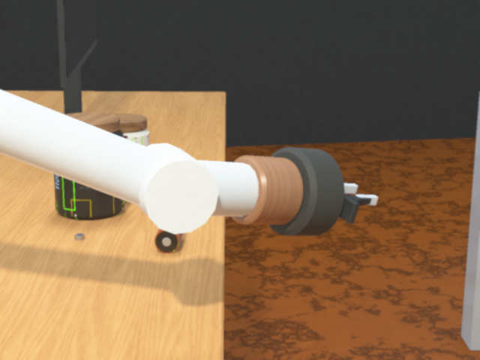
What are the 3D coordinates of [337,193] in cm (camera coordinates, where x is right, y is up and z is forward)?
(8.2, -1.1, 72.5)

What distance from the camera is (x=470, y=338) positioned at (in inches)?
89.59

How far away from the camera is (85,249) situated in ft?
2.98

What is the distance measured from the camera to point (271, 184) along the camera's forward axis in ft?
2.27

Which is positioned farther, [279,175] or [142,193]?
[279,175]

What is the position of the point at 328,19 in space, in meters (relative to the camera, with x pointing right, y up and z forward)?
(0.480, 0.865, 4.683)

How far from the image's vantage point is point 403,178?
160.52 inches

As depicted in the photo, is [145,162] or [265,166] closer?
[145,162]

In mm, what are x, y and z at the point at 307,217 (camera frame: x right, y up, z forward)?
(56, -31, 715)

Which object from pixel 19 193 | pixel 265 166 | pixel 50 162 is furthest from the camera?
pixel 19 193

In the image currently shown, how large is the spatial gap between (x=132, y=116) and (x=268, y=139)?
145.18 inches

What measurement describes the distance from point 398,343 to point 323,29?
267.8 centimetres

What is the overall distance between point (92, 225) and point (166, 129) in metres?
0.58

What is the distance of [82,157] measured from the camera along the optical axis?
0.63 metres

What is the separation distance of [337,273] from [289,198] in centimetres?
217.4

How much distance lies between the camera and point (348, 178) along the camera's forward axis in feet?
13.35

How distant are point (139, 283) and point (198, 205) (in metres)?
0.20

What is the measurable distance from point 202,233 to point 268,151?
3692 millimetres

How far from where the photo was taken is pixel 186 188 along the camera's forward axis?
639 millimetres

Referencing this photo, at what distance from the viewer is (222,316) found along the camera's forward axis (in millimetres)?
743

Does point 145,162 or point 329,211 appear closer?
point 145,162

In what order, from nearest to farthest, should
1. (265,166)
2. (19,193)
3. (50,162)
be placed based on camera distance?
1. (50,162)
2. (265,166)
3. (19,193)

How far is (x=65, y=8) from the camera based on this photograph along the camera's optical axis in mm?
1162
